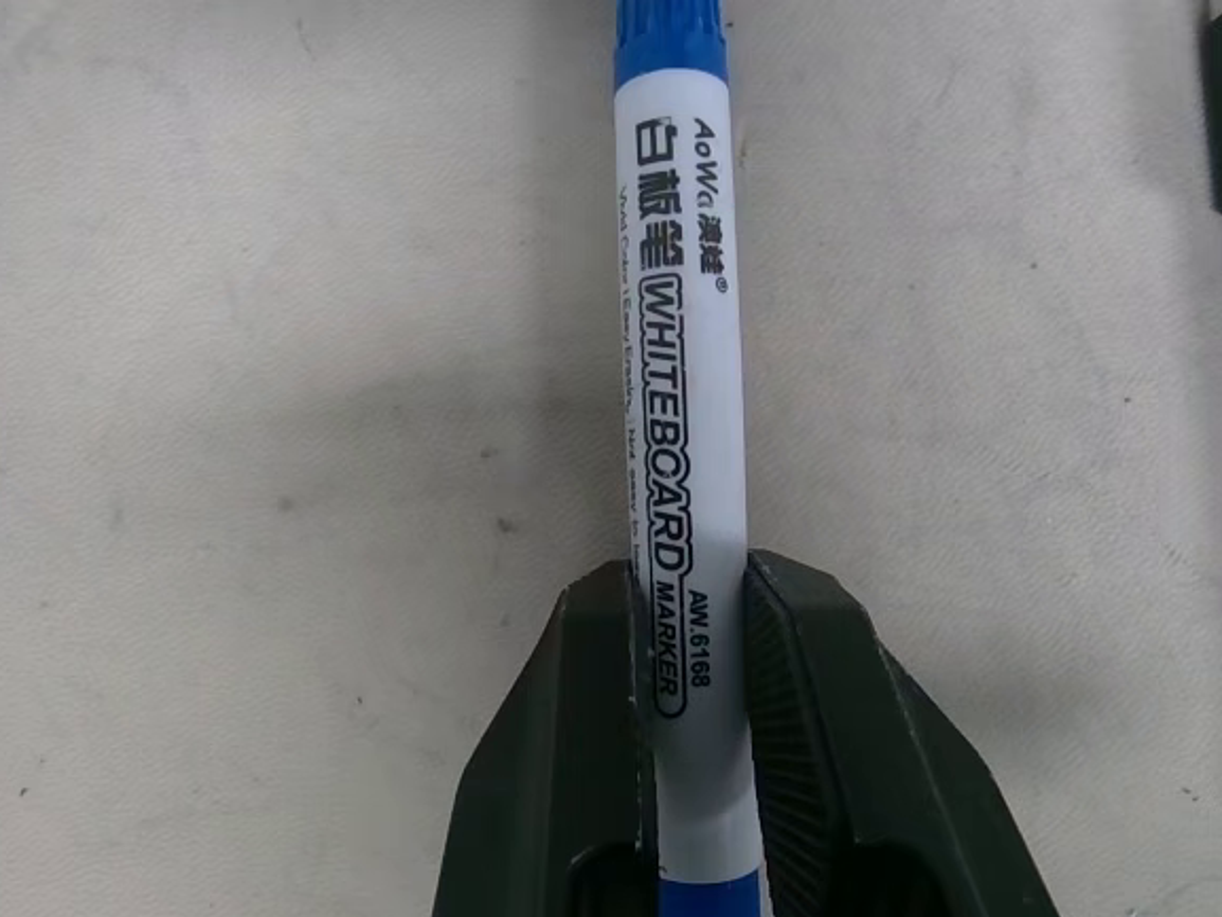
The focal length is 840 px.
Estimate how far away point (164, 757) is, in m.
0.11
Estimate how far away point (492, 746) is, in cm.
6.8
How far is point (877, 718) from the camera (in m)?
0.07
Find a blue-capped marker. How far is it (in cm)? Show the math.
Location: (685, 382)
Edges: (628, 475), (744, 470)
Apparent size = sqrt((744 - 628)**2 + (475 - 470)**2) = 116 px
Real size ~ 1.3 cm
Depth = focal length * real size / apparent size = 840 * 1.3 / 116 = 9.4 cm
